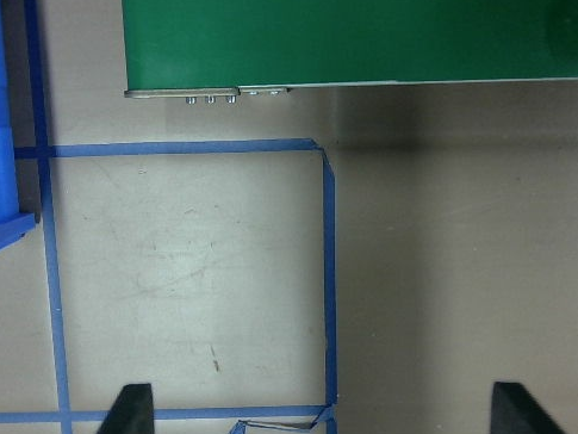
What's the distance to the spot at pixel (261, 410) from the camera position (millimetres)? 504
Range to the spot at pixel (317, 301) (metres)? 0.486
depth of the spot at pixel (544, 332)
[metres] 0.493
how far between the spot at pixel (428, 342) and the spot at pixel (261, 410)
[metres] 0.161
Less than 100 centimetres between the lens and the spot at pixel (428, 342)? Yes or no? yes
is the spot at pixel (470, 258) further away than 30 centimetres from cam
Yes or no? yes
